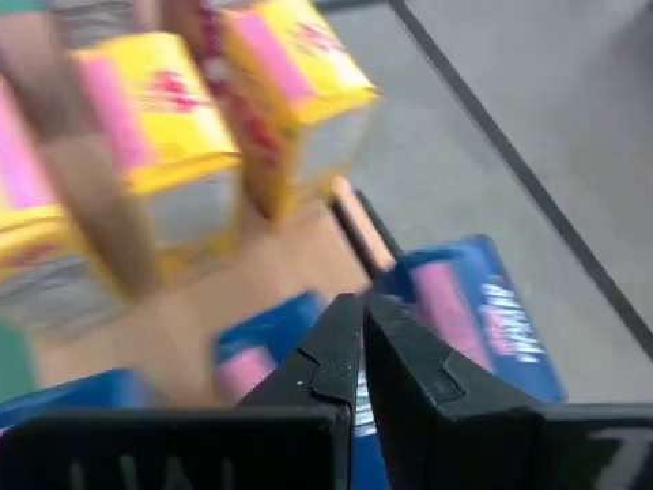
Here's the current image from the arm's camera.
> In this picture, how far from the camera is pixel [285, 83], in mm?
~190 mm.
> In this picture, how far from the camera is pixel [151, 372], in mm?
~245 mm.
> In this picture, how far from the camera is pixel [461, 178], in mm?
~1496 mm.
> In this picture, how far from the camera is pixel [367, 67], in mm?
~1615 mm.
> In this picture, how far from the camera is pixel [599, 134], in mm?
~1734 mm.
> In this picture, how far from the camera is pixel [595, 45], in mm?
~1965 mm.
